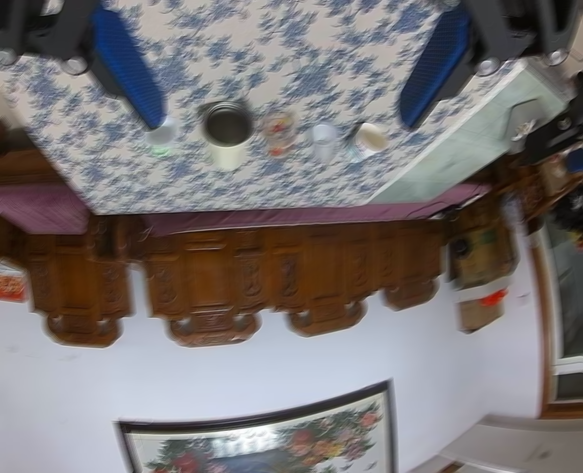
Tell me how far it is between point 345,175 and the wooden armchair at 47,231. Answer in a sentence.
The segment joining point 345,175 and the wooden armchair at 47,231 has a length of 1497 mm.

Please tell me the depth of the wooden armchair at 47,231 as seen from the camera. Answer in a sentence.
The depth at the wooden armchair at 47,231 is 1114 mm.

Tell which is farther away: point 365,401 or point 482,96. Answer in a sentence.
Measured from the camera, the farther of point 365,401 and point 482,96 is point 365,401.

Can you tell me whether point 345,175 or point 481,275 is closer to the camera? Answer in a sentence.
Of the two, point 345,175 and point 481,275, the one nearest the camera is point 345,175.

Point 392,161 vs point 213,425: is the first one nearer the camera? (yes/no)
yes

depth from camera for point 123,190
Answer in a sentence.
Along the camera's viewing axis, point 123,190 is 694 mm out.

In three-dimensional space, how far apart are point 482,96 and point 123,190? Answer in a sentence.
The distance separating point 482,96 and point 123,190 is roughly 948 mm.

